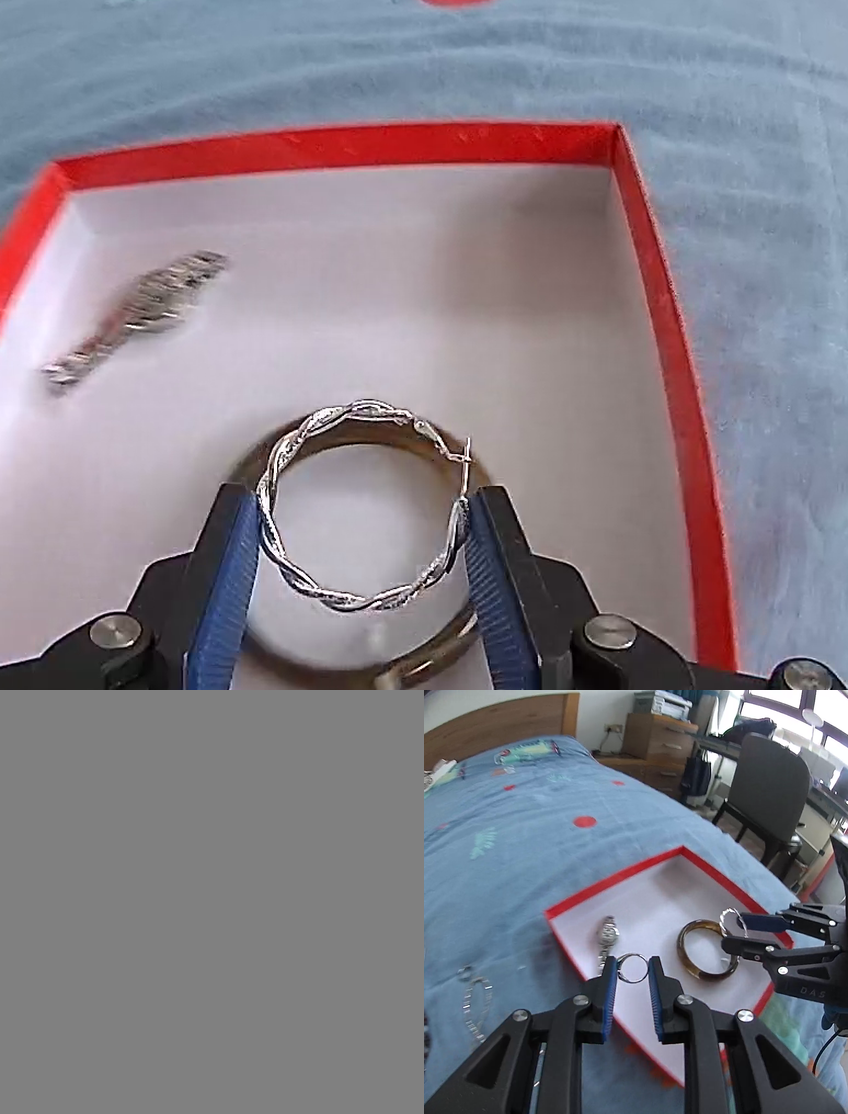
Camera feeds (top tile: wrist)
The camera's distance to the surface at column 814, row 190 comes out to 23.2 centimeters.
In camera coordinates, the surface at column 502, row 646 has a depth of 8.8 centimeters.
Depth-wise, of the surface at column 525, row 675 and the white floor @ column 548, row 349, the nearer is the surface at column 525, row 675.
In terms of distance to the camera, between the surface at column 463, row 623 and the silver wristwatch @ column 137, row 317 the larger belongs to the silver wristwatch @ column 137, row 317.
